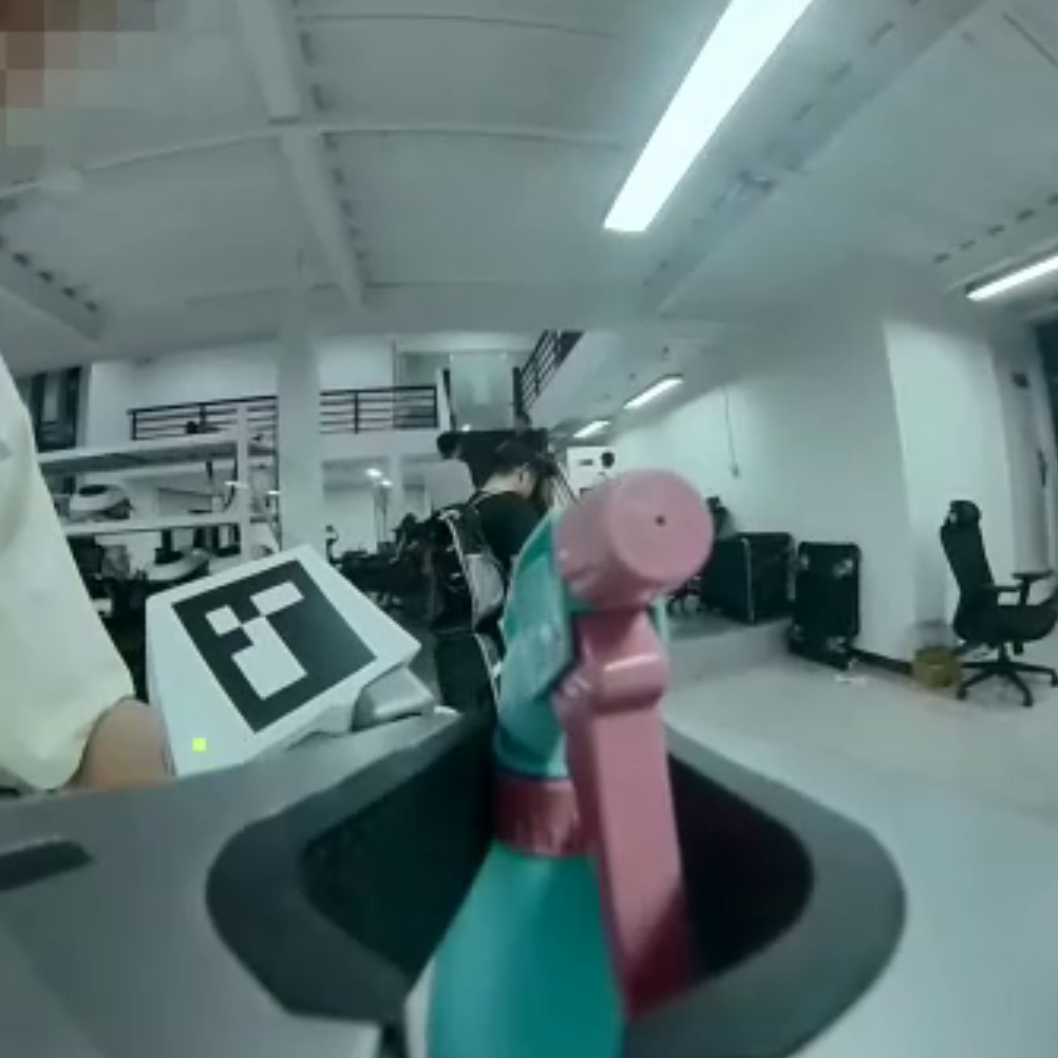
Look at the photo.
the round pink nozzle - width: 2.6 cm.
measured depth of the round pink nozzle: 7.5 cm.
